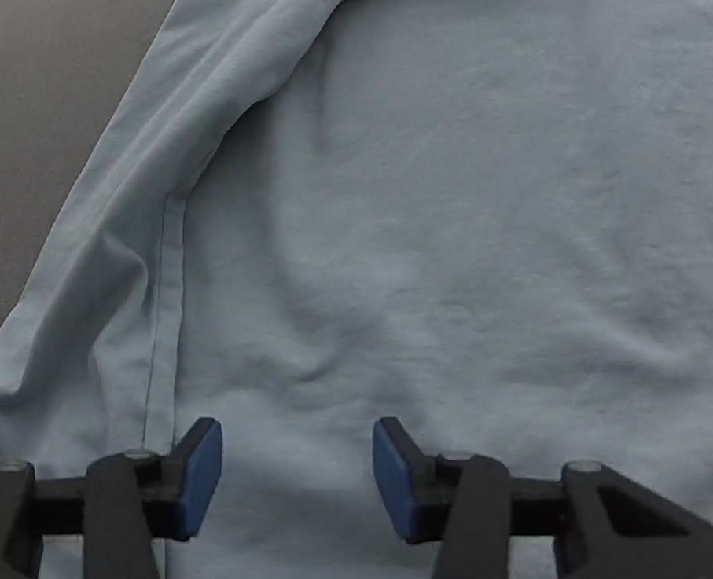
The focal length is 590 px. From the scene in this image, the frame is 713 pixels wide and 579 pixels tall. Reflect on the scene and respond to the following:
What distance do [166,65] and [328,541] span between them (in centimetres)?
24.5

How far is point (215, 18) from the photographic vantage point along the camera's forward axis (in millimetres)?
294

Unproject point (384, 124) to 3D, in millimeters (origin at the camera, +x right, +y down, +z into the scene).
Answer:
(12, -69, 240)

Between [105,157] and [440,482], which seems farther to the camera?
[105,157]

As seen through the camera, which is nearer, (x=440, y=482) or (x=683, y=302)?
(x=440, y=482)

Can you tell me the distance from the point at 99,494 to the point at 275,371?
0.116m

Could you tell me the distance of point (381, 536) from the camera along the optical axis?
6.41 inches

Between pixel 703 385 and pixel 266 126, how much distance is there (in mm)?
198

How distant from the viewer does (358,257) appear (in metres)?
0.211

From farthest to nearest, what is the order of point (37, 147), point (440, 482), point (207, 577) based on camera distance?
point (37, 147), point (207, 577), point (440, 482)

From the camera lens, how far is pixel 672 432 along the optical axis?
156 millimetres

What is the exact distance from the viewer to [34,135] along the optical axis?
1.016 ft

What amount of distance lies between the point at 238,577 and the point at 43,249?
0.558 ft

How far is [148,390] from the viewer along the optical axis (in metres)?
0.197

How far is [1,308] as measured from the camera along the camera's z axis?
0.809 feet

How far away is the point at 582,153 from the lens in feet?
0.696

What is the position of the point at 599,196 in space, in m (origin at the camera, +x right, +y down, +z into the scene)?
(0.090, -0.034, 0.202)

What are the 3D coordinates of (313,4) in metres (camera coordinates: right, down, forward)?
(-0.019, -0.138, 0.261)

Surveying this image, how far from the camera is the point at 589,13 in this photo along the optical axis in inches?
9.80

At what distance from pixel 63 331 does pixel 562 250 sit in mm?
186

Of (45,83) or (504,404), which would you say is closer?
(504,404)

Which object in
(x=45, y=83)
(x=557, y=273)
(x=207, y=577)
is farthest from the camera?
(x=45, y=83)

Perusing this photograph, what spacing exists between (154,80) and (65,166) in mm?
68
